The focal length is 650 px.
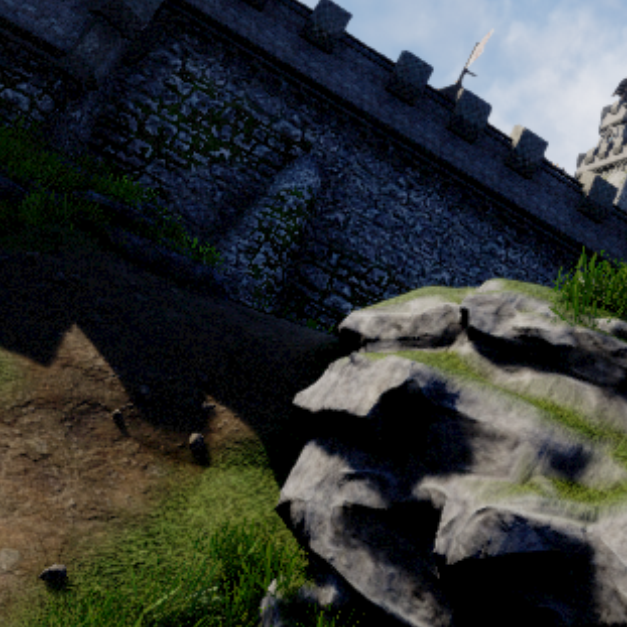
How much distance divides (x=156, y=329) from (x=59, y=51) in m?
10.7

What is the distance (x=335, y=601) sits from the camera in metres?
8.42

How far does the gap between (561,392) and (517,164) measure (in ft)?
66.6

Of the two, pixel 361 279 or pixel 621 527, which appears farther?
pixel 361 279

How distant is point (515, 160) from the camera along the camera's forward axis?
25.6 meters

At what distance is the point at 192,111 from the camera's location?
24.0 meters

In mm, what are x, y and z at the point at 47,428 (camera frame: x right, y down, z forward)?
(-3884, 1611, 11108)

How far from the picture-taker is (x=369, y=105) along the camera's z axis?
24783 millimetres

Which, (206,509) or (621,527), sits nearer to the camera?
(621,527)

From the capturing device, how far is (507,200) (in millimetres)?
25978

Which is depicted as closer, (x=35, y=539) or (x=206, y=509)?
(x=35, y=539)

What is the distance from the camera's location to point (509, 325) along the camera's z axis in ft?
27.2

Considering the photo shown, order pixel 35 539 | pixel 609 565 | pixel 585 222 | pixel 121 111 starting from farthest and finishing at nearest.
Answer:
pixel 585 222 > pixel 121 111 > pixel 35 539 > pixel 609 565

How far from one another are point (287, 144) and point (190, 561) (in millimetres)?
17647

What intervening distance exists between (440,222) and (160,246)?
39.3 feet

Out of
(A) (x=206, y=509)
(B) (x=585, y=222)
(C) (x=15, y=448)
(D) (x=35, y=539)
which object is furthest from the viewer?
(B) (x=585, y=222)

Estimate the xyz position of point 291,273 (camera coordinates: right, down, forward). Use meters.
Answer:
(-0.69, -1.62, 24.83)

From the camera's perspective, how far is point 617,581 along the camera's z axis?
589 centimetres

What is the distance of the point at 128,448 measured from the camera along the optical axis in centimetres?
1175

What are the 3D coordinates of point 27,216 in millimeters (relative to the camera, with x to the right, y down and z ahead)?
(-6389, -2358, 16034)

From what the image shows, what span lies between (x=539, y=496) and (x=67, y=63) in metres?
19.1

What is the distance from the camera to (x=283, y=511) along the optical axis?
9.67 meters

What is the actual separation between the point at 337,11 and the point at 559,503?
22.3 m
